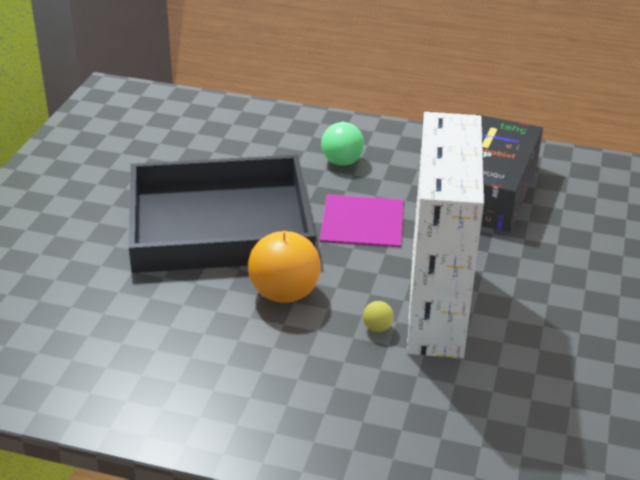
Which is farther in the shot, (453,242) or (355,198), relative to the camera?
(355,198)

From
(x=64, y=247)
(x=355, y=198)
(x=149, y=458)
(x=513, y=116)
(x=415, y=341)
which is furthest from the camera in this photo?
(x=513, y=116)

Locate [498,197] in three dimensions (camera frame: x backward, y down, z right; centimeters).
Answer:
(-130.3, -5.1, 21.6)

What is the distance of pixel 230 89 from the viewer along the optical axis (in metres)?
3.325

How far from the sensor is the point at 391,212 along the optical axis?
1.351m

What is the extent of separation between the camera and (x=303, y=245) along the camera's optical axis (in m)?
1.183

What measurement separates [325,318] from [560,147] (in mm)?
492

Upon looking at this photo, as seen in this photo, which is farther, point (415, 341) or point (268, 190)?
point (268, 190)

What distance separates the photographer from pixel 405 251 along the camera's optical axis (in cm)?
129.2

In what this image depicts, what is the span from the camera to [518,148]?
1.369 metres

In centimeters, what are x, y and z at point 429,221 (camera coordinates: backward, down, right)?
(-104.2, -1.8, 10.6)

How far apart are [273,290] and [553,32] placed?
2759 mm

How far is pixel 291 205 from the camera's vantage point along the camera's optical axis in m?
1.362

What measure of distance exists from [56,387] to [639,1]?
10.849 feet

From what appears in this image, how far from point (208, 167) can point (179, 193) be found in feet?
0.163

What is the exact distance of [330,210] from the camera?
4.439ft

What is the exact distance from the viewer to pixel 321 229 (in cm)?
132.0

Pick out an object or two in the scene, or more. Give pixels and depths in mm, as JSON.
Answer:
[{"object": "box", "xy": [446, 234], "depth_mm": 1049}]
